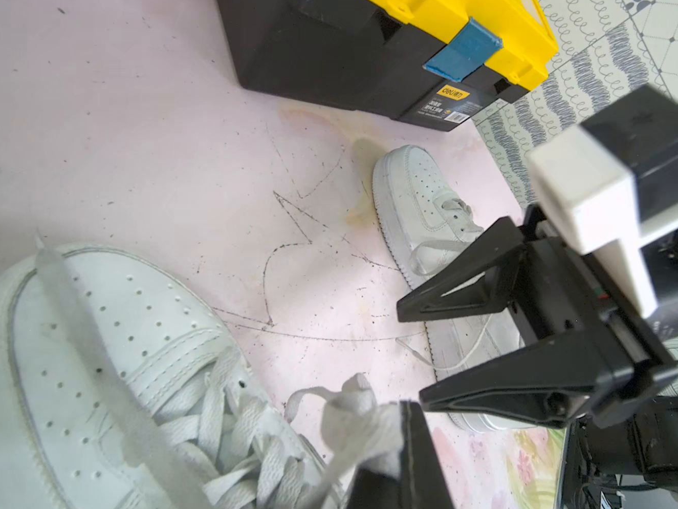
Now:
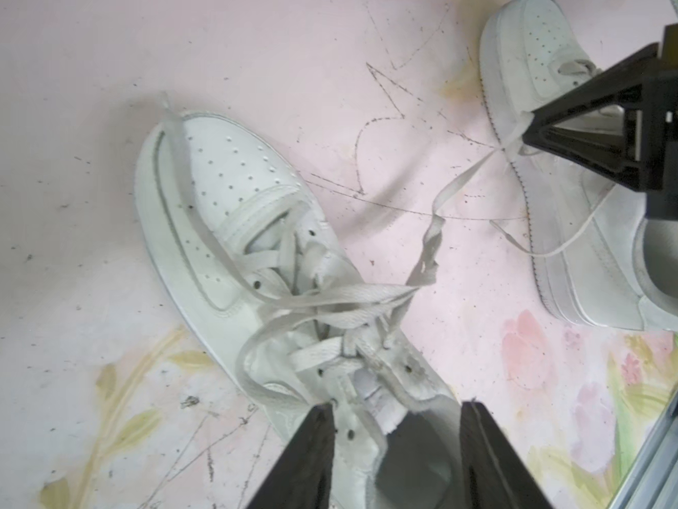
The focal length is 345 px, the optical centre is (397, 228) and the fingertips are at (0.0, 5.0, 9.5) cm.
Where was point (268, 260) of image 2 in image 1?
[186, 430]
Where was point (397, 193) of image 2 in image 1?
[308, 321]
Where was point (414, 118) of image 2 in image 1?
[321, 243]
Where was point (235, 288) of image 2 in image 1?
[128, 482]
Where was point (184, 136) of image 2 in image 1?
[69, 277]
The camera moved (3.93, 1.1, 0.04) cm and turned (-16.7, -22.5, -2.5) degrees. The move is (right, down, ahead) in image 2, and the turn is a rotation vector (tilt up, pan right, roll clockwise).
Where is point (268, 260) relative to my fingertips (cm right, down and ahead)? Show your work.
Same point in image 1: (186, 430)
Lens distortion: small
Without the rotation = (186, 430) rotated by (16.7, 22.5, 2.5) degrees = (350, 290)
Shift in x = 350 − 268 = 82 px
Pixels from centre = 350 − 397 = -47 px
Depth = (focal length × move right − pixels from centre × move ahead) / shift = (345 × 3.93 − (-47) × 0.04) / 82 = (1355.85 − (-1.88)) / 82 = 1357.73 / 82 = 16.6 cm
Right of the camera = (x − centre x) × depth / focal length = (268 − 397) × 16.6 / 345 = -6.2 cm
Down from the camera = (y − centre y) × depth / focal length = (260 − 228) × 16.6 / 345 = 1.5 cm
From the fingertips = (right, down, depth) − fingertips = (-6.2, 1.5, 16.6) − (0.0, 5.0, 9.5) = (-6.2, -3.5, 7.1) cm
If I closed now, would that point be between the fingertips? no
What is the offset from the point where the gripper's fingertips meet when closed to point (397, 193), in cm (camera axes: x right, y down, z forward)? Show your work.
Same point in image 1: (308, 321)
Lens distortion: small
Without the rotation = (308, 321) rotated by (16.7, 22.5, 2.5) degrees = (446, 215)
Shift in x = 446 − 397 = 49 px
Pixels from centre = 446 − 397 = 49 px
Depth = (focal length × move right − pixels from centre × move ahead) / shift = (345 × 3.93 − 49 × 0.04) / 49 = (1355.85 − 1.96) / 49 = 1353.89 / 49 = 27.6 cm
Right of the camera ≈ 0.0 cm
Down from the camera ≈ -2.6 cm
From the fingertips = (right, down, depth) − fingertips = (0.0, -2.6, 27.6) − (0.0, 5.0, 9.5) = (0.0, -7.6, 18.1) cm
If I closed now, would that point be between the fingertips? no
